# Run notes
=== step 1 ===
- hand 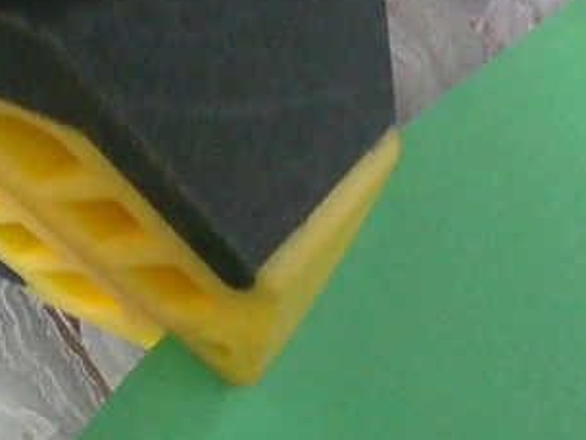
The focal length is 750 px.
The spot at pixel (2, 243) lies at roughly 9.7 centimetres from the camera.
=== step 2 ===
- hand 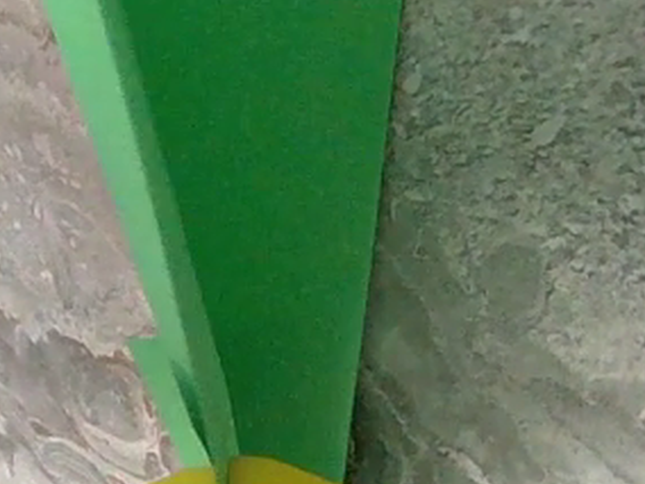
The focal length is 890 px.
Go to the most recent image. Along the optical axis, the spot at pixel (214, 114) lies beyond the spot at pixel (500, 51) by 3.2 centimetres.
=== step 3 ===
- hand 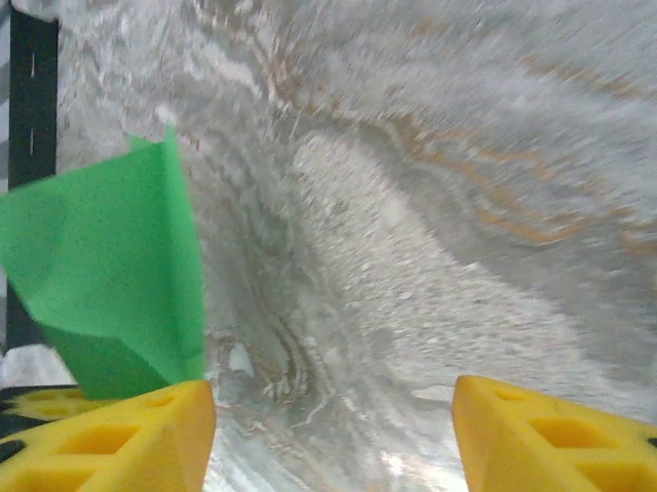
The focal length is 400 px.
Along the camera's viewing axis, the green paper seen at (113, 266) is 16.8 centimetres out.
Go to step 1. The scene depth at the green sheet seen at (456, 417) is 13.7 centimetres.
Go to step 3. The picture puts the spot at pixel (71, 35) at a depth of 40.2 centimetres.
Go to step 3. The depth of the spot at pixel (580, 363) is 12.5 centimetres.
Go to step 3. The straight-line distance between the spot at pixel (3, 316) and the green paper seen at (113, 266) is 33.6 centimetres.
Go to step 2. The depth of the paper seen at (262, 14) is 14.4 centimetres.
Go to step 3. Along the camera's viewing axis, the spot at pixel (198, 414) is 8.5 centimetres out.
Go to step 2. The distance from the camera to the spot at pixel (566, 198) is 12.2 centimetres.
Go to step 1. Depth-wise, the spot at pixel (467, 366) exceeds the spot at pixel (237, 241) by 6.7 centimetres.
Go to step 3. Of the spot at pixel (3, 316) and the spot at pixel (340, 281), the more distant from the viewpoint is the spot at pixel (3, 316).
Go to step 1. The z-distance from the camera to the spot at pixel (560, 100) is 18.2 centimetres.
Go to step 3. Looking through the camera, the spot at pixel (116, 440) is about 7.2 centimetres away.
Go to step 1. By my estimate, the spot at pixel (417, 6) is 23.7 centimetres from the camera.
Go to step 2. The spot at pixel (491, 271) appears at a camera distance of 13.5 centimetres.
